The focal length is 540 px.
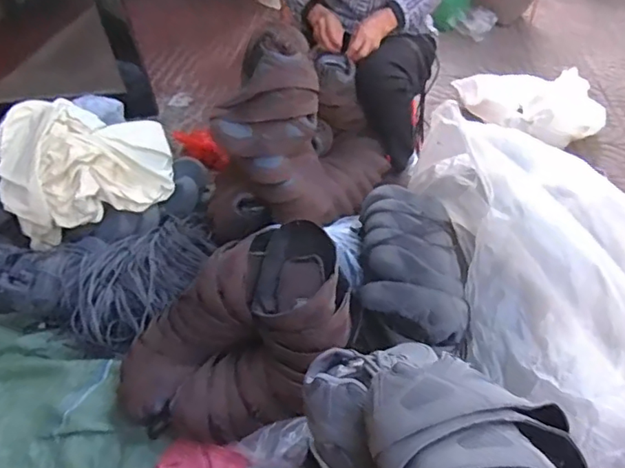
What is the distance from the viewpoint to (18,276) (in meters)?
1.155

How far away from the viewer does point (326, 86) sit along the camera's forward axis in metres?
1.210

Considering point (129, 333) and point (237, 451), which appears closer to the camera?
point (237, 451)

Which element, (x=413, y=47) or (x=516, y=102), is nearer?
(x=413, y=47)

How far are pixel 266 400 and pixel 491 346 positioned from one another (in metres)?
0.394

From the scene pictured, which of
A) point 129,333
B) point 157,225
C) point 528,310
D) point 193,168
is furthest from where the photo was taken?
point 193,168

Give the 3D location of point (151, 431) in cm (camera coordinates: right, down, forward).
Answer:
(-28.0, 35.1, 98.5)

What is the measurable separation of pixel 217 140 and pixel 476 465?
0.835m

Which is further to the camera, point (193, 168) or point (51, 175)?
point (193, 168)

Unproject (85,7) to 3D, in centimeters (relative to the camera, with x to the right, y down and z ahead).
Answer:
(-79.2, -80.3, 223.9)

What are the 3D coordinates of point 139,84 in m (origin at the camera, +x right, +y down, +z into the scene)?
(-0.469, -0.410, 1.688)

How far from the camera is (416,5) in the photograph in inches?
51.69

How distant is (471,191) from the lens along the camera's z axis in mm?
993

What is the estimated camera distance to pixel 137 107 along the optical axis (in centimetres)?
169.8

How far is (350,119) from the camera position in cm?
123.0

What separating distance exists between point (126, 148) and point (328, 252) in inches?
22.90

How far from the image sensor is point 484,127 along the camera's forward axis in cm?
103.7

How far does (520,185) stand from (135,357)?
0.735 meters

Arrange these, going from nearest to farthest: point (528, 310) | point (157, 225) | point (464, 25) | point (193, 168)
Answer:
1. point (528, 310)
2. point (157, 225)
3. point (193, 168)
4. point (464, 25)

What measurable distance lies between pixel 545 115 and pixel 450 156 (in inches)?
25.42

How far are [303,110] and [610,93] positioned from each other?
137.4 centimetres

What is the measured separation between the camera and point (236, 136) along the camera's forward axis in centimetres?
111.8

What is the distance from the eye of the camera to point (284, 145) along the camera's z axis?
1.138 m
